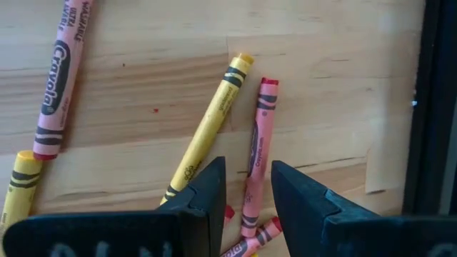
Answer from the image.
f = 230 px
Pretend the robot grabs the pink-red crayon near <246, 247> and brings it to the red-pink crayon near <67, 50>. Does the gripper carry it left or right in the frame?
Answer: left
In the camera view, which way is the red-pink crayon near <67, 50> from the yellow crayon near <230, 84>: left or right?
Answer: left
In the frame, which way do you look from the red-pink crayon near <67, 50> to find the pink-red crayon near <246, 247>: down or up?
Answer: down
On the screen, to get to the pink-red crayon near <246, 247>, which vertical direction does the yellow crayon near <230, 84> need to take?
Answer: down
